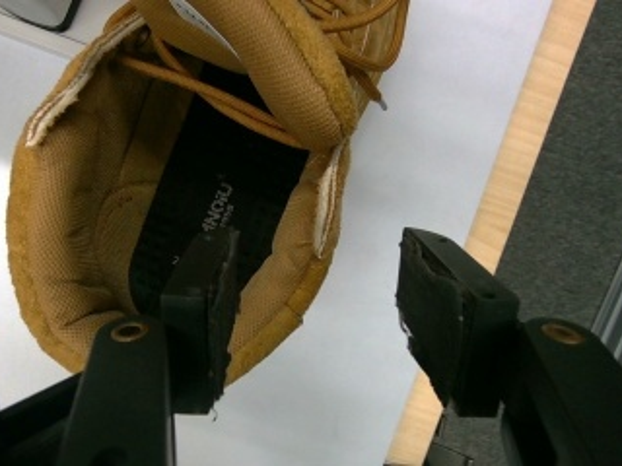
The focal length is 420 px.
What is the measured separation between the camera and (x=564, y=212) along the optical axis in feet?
3.05

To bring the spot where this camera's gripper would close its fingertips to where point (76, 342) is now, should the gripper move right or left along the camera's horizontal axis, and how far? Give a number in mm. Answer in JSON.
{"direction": "left", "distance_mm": 74}

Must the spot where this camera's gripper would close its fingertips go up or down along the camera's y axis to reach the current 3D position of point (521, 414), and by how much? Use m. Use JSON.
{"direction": "down", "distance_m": 0.021}

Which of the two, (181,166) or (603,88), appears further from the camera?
(603,88)

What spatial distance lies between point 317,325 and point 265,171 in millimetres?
111

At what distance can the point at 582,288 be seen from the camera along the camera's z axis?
95.1cm

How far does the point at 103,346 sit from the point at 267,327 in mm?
69

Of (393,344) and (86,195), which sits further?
(393,344)

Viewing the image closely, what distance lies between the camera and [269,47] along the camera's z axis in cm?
9.6

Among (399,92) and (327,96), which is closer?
(327,96)

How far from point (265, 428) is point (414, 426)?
0.10 meters

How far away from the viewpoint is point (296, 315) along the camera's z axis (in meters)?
0.13

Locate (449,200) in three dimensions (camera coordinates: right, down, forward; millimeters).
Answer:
(87, -20, 273)

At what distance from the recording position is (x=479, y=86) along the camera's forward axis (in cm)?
26.7

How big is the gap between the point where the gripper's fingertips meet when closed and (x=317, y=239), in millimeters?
7

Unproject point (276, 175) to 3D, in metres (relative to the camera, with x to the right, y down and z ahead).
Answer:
(-0.018, -0.030, 0.219)

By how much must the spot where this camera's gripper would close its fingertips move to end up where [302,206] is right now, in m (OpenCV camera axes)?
(-0.004, -0.017, 0.016)

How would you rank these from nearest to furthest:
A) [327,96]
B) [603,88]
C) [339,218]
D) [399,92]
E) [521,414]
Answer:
[521,414], [327,96], [339,218], [399,92], [603,88]

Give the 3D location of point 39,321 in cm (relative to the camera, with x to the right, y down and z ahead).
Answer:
(-8.4, 2.7, 12.4)

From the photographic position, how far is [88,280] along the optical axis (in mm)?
138

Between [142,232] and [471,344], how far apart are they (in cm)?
17.6

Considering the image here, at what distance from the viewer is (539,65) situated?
282 millimetres

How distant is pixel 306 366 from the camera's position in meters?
0.28

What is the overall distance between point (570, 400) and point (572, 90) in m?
1.04

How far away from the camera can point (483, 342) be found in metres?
0.08

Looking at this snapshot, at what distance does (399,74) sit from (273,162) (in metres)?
0.11

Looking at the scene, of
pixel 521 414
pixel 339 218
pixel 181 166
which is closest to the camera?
pixel 521 414
